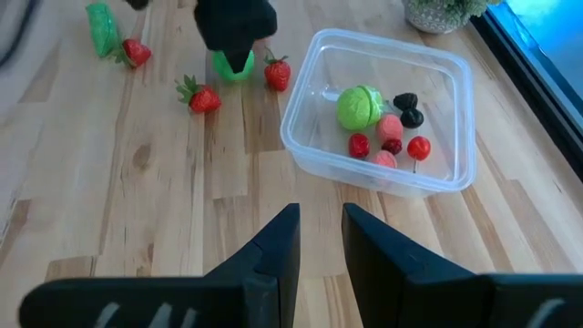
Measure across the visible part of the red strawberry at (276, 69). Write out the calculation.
Real size ≈ 3.0 cm
Opposite edges: (264, 69), (290, 69)
Size in the image = 290 − 264 = 26 px
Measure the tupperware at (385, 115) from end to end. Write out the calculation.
Real size ≈ 17.2 cm
Opposite edges: (291, 94), (474, 135)
Size in the image = √((474 − 291)² + (135 − 94)²) = 188 px
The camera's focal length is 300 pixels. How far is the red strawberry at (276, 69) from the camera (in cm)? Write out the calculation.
Depth = focal length × real size ÷ size in the image = 300 × 3.0 ÷ 26 = 34.6 cm
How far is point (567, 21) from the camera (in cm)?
190.7
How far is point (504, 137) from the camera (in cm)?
34.8
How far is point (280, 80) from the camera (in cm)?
35.5
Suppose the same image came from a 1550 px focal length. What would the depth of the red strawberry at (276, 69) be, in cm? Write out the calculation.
Depth = focal length × real size ÷ size in the image = 1550 × 3.0 ÷ 26 = 178.8 cm
